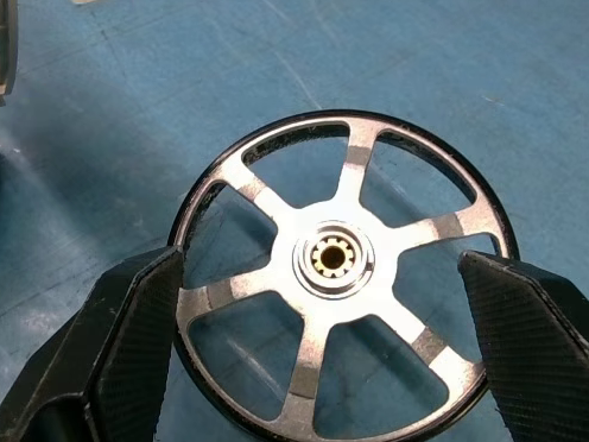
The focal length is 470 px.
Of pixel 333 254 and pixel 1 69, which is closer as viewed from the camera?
pixel 1 69

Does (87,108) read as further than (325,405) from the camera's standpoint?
Yes

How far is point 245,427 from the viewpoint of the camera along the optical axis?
0.353 feet

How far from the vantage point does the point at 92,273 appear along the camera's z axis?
0.436 feet

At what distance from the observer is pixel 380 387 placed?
0.13 meters

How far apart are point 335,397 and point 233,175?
0.06 m

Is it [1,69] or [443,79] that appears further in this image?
[443,79]

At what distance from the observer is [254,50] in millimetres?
191

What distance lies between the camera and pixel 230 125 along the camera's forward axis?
0.17 metres

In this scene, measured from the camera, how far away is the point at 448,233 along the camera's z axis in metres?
0.12

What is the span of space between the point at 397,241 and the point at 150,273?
0.201 feet

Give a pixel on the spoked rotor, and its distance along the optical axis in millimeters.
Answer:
[340,277], 115 millimeters

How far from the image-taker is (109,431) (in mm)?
61

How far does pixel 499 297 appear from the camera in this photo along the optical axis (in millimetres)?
91

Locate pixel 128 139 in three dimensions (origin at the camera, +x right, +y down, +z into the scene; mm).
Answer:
(-58, -28, 160)

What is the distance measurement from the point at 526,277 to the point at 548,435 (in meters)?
0.03

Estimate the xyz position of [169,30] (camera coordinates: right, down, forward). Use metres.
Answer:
(-0.053, -0.080, 0.191)

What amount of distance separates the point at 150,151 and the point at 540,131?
0.496 ft
